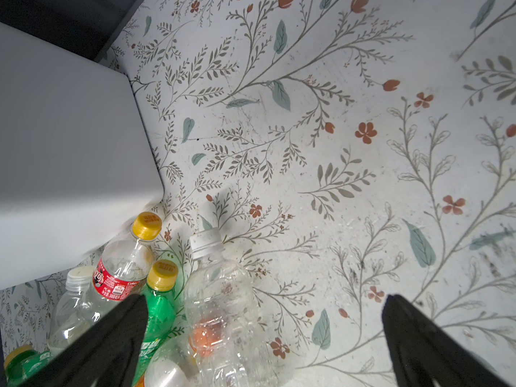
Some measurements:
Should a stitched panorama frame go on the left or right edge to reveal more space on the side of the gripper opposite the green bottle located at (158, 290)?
right
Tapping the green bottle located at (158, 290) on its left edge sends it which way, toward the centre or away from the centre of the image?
toward the centre
